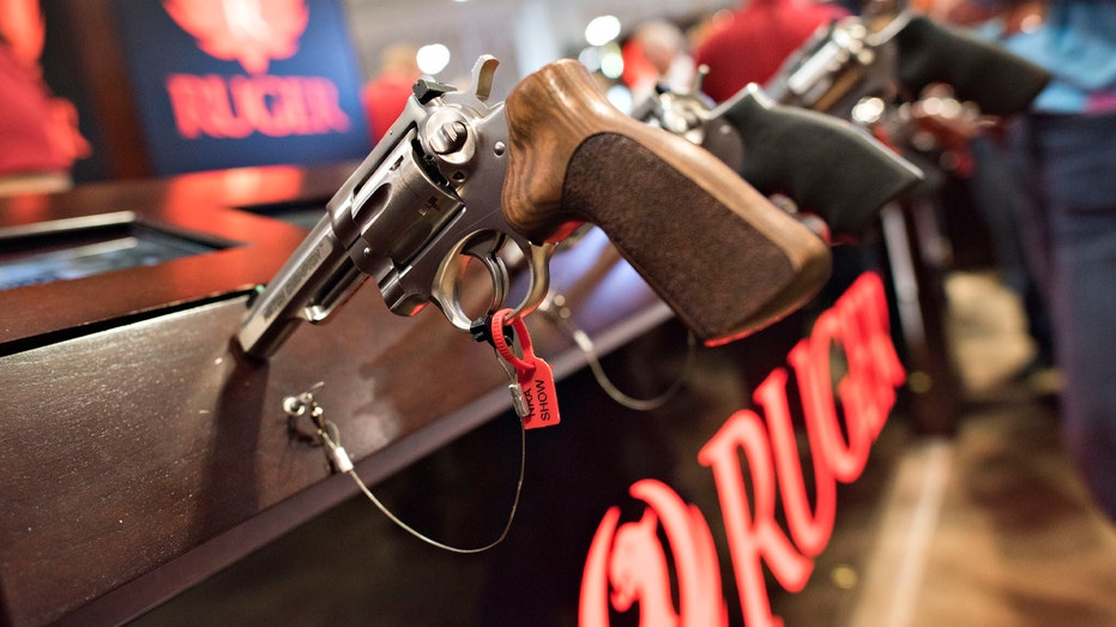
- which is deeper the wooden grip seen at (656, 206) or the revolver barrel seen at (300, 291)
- The revolver barrel.
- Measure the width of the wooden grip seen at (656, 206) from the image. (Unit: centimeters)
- 4.3 centimeters.
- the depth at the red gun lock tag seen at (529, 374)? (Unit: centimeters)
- 43.4 centimeters.
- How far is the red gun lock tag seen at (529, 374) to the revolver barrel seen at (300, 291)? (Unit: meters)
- 0.109 meters.
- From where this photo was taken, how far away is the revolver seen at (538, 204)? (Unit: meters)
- 0.404 meters.
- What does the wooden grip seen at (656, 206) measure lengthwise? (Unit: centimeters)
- 11.8 centimeters.
